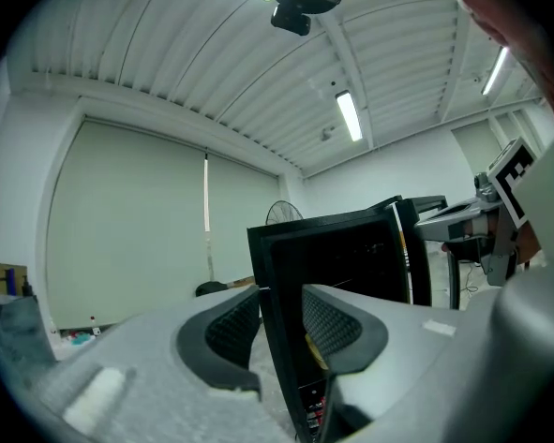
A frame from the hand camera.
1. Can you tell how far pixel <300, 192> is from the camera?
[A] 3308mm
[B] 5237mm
A
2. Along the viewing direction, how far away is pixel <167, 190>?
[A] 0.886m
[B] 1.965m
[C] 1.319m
C
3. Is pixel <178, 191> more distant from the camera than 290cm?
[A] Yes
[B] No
B
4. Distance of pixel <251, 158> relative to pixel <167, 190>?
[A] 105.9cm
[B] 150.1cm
B
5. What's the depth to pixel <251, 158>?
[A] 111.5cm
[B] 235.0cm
B
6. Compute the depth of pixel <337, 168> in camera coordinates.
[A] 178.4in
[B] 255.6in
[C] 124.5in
C
